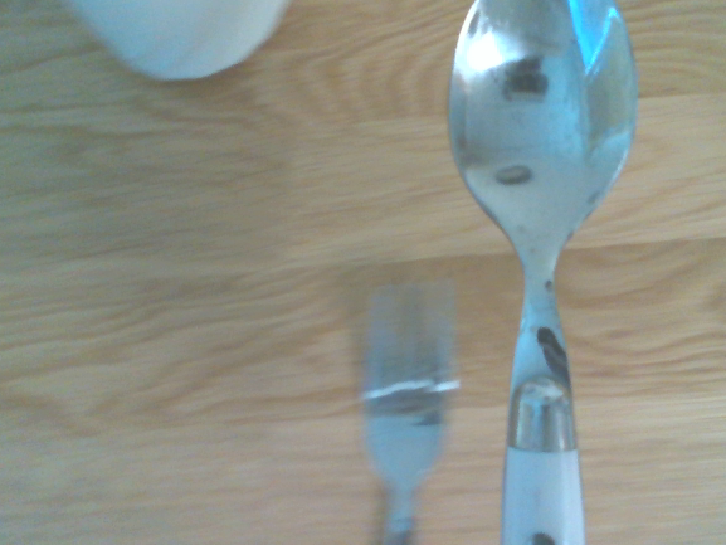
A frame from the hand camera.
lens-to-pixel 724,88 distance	26.5 cm
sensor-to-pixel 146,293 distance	26.7 cm
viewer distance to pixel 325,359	26.0 cm
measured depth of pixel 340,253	26.5 cm
